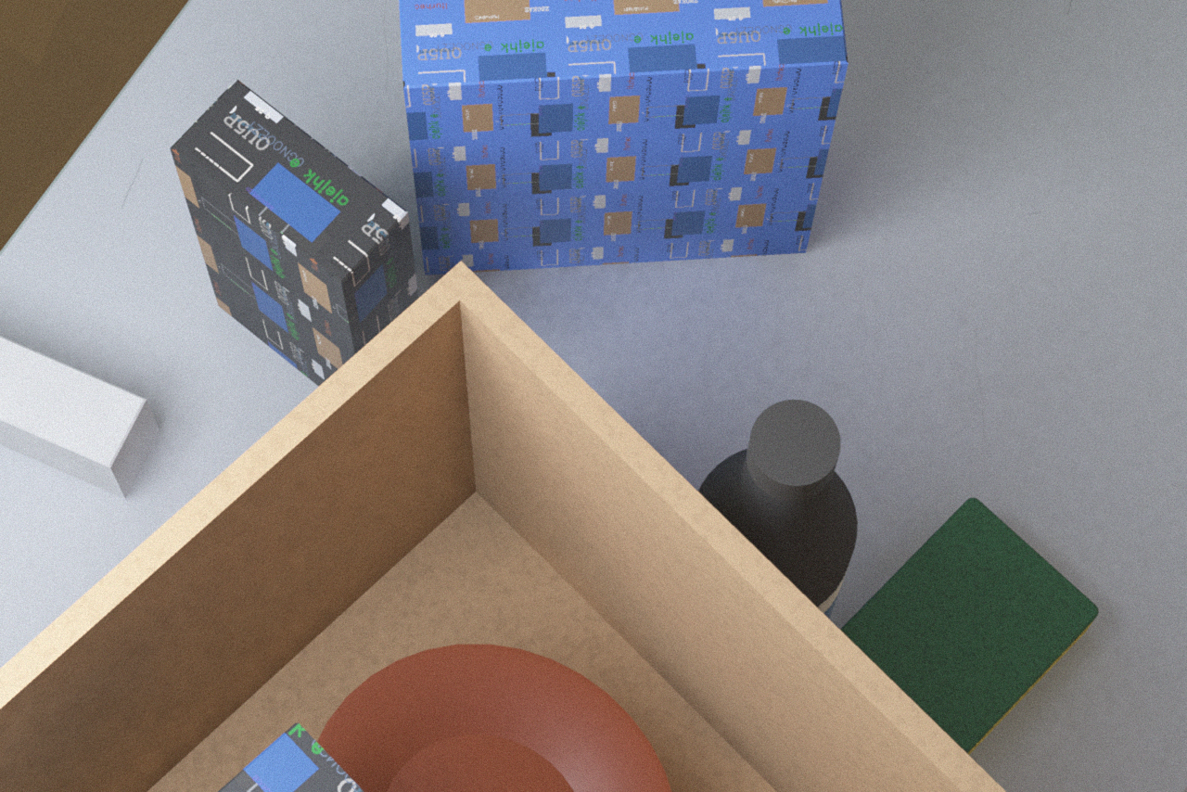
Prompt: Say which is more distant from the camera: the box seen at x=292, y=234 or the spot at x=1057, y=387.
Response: the spot at x=1057, y=387

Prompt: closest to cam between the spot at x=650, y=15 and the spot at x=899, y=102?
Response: the spot at x=650, y=15

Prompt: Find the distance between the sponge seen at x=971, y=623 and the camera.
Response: 112.6 centimetres

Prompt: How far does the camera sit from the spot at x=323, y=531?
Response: 104.1 centimetres

